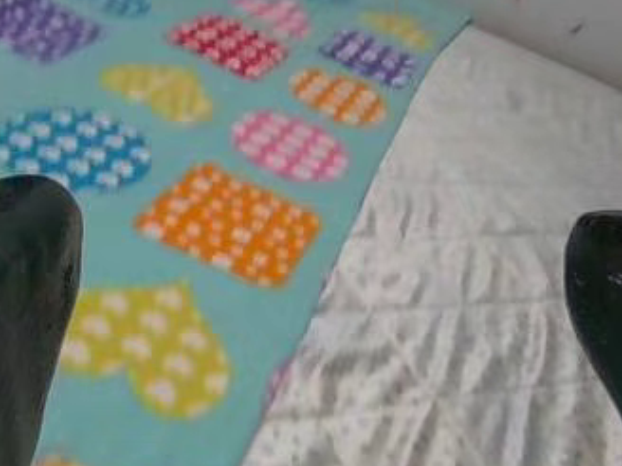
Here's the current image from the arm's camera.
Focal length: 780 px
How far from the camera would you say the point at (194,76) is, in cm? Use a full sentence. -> Along the camera's viewing axis, the point at (194,76) is 84.7 centimeters out.
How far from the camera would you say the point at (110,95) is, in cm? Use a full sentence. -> Along the camera's viewing axis, the point at (110,95) is 75.9 centimeters out.
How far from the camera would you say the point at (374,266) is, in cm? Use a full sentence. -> Along the camera's viewing axis, the point at (374,266) is 68.2 centimeters out.
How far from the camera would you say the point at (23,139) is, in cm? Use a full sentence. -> Along the camera's viewing axis, the point at (23,139) is 65.2 centimeters out.
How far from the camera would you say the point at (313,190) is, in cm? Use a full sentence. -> Along the camera's viewing axis, the point at (313,190) is 74.9 centimeters out.
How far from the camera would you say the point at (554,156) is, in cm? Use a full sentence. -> Along the camera's viewing axis, the point at (554,156) is 102.0 centimeters out.
